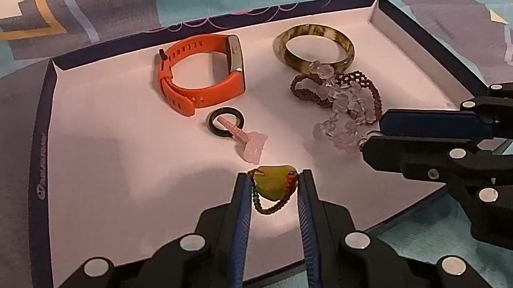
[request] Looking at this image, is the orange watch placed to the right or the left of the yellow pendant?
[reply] left
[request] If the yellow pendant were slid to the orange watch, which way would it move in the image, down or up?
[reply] up
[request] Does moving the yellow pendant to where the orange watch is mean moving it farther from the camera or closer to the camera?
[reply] farther
